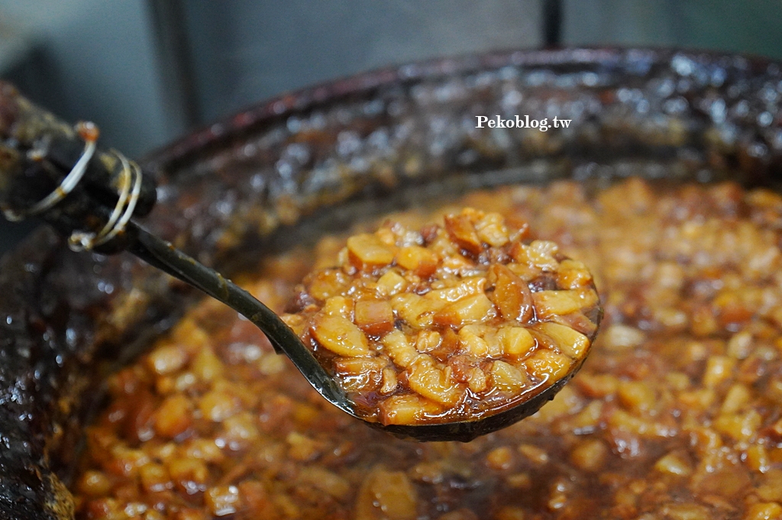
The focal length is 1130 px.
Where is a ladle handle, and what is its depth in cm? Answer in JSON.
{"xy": [238, 303], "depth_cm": 39.7}
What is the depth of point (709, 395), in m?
0.48
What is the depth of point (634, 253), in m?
0.57
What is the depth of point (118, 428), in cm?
49.7
